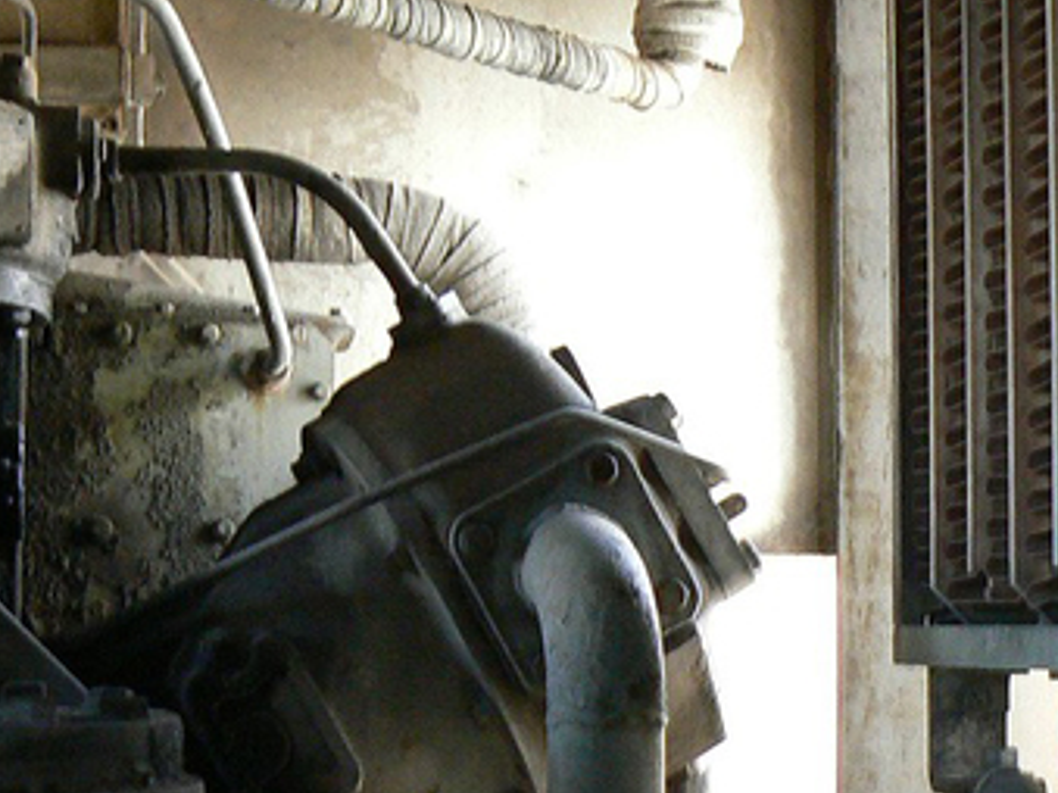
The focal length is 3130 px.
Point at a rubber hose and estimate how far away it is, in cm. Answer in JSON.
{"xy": [310, 232], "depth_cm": 243.6}
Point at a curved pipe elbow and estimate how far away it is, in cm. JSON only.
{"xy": [597, 679], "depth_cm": 181.8}
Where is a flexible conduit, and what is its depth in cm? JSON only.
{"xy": [404, 10], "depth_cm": 253.4}
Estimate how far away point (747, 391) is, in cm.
286.7
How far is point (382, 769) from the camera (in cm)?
203.0
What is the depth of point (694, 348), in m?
2.856
